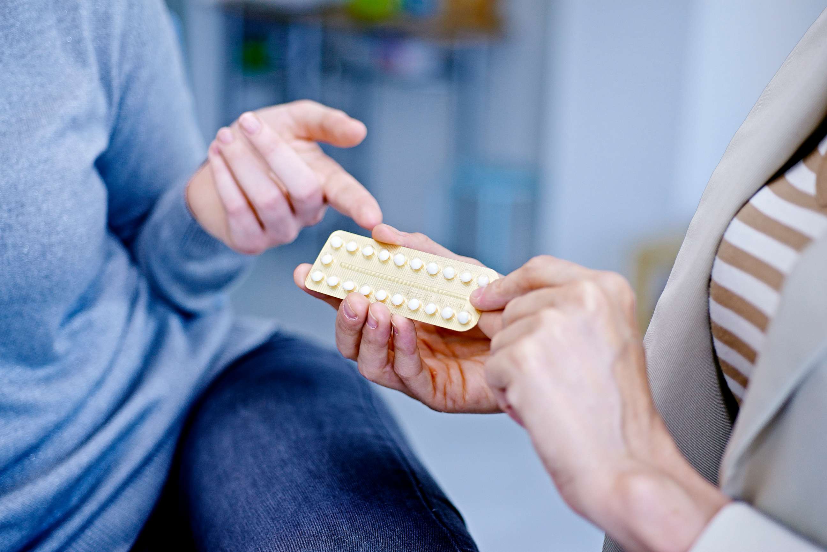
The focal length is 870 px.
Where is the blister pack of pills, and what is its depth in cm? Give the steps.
Location: (400, 279)
Edges: (316, 258), (478, 311)
Apparent size = sqrt((478 - 316)^2 + (311 - 258)^2) = 170 px
Physical size ≈ 9.5 cm
Distance from the camera = focal length * physical size / apparent size = 870 * 9.5 / 170 = 48.6 cm
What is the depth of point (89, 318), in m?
0.52
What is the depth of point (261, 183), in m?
0.51
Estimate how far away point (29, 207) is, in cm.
47.1
